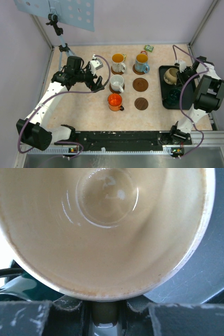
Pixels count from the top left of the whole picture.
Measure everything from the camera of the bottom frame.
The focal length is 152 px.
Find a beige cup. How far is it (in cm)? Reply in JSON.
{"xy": [102, 220], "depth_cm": 14.2}
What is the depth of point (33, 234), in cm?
9.0
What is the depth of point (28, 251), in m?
0.082
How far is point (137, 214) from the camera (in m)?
0.129
